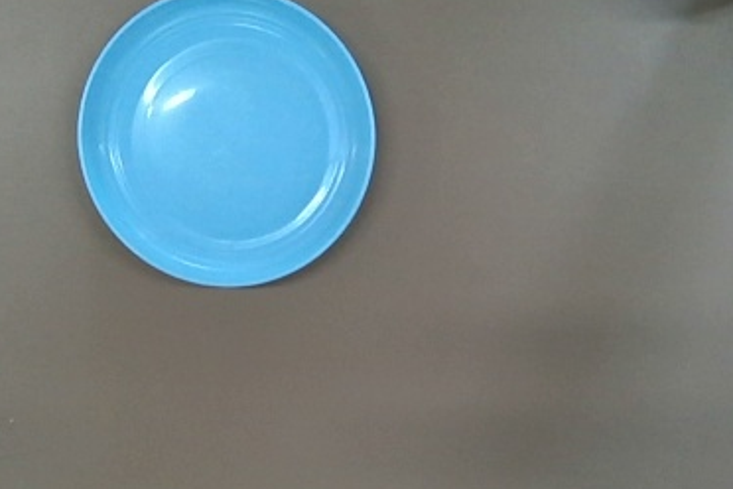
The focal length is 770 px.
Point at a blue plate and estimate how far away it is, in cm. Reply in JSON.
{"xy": [225, 115], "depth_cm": 52.6}
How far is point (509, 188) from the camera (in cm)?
54.0
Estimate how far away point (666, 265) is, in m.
0.549
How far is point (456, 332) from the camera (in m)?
0.555
